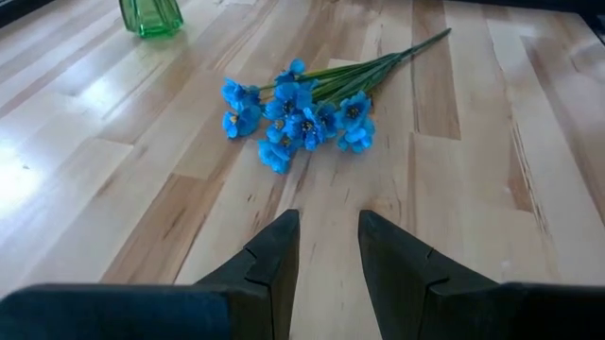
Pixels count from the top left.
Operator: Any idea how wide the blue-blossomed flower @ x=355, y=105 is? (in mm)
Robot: about 22 millimeters
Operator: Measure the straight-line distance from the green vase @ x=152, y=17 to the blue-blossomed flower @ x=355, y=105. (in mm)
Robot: about 263 millimeters
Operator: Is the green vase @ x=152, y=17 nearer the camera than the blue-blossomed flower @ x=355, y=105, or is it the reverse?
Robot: the blue-blossomed flower
